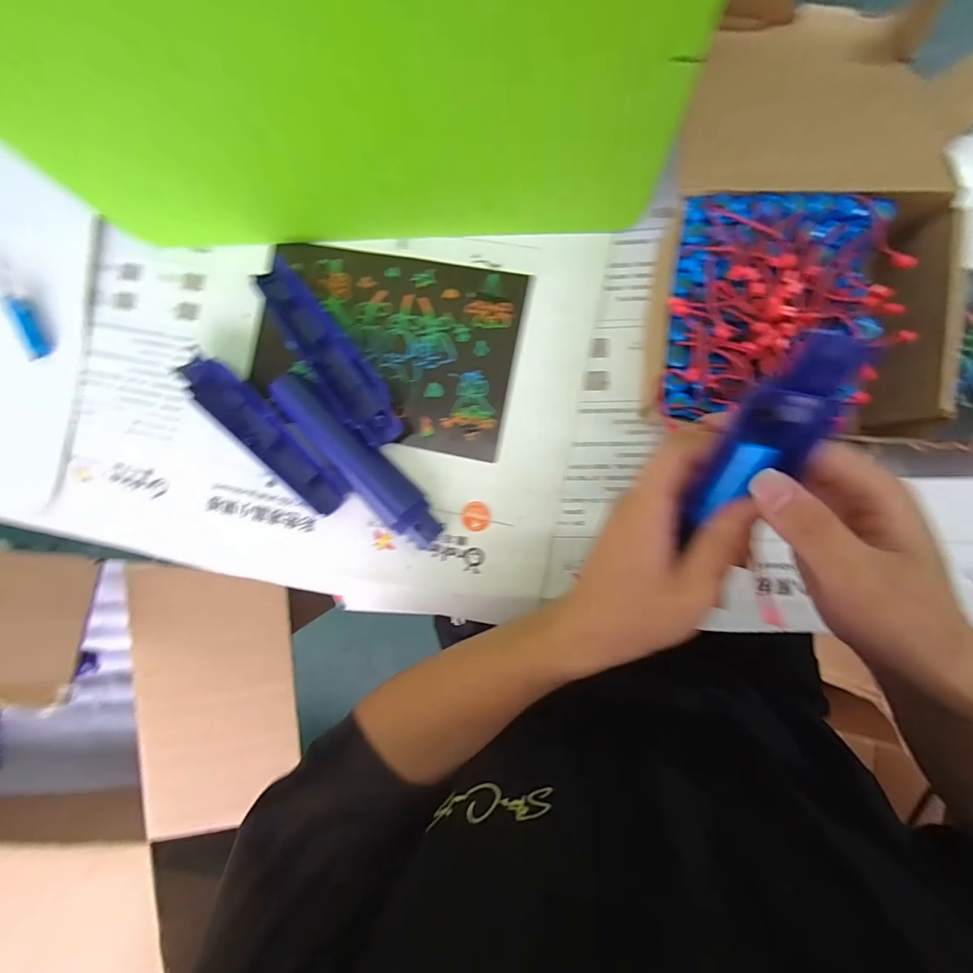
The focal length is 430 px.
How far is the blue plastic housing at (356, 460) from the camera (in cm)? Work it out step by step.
Endpoints: (274, 380), (435, 540)
Real size ≈ 17.3 cm
Size in the image = √((435 - 274)² + (540 - 380)²) = 227 px
Distance = focal length · real size / size in the image = 430 · 17.3 / 227 = 32.8 cm
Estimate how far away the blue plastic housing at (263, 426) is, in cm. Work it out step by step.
Endpoints: (188, 362), (341, 504)
Real size ≈ 16.3 cm
Size in the image = √((341 - 188)² + (504 - 362)²) = 209 px
Distance = focal length · real size / size in the image = 430 · 16.3 / 209 = 33.5 cm
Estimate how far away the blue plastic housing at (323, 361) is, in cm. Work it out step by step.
Endpoints: (265, 273), (397, 440)
Real size ≈ 16.4 cm
Size in the image = √((397 - 265)² + (440 - 273)²) = 213 px
Distance = focal length · real size / size in the image = 430 · 16.4 / 213 = 33.1 cm
